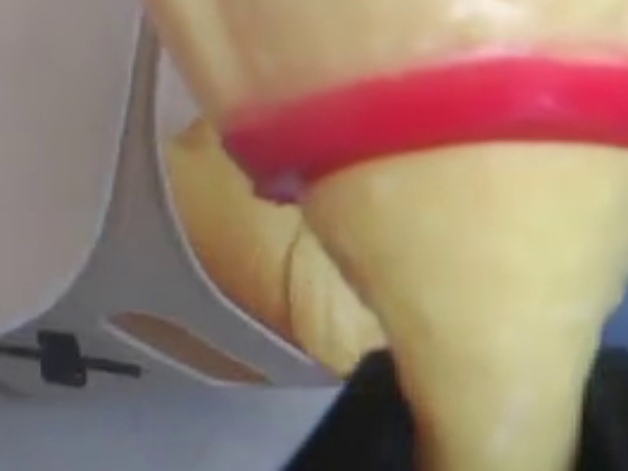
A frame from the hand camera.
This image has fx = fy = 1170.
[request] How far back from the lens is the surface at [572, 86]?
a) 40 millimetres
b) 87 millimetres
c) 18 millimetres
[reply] b) 87 millimetres
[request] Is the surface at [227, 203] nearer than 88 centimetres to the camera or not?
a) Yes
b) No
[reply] a) Yes
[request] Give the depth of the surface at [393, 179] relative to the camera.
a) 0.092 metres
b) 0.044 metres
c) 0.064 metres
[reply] a) 0.092 metres
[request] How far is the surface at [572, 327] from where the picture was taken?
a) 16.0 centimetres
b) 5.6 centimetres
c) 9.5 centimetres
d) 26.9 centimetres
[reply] c) 9.5 centimetres
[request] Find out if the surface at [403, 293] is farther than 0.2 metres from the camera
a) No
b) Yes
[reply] a) No
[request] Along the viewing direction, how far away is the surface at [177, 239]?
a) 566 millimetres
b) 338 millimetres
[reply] b) 338 millimetres
